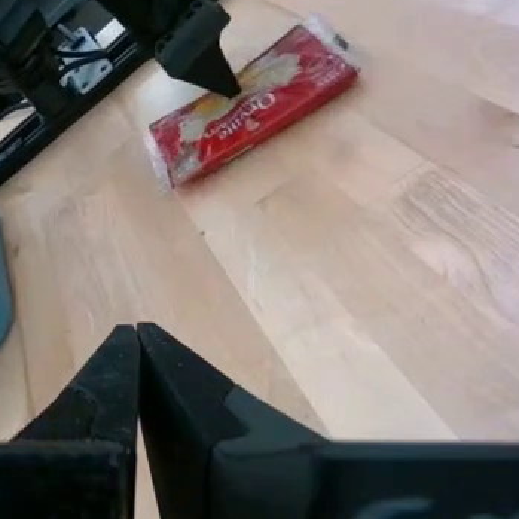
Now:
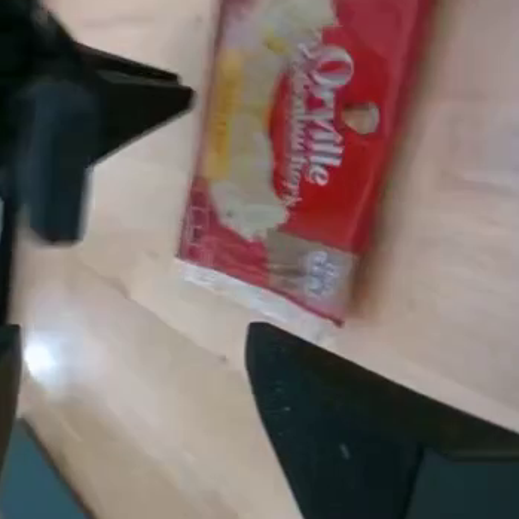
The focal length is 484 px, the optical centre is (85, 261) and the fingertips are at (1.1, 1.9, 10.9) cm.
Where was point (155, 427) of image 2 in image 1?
[121, 267]
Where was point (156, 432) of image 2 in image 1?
[119, 272]
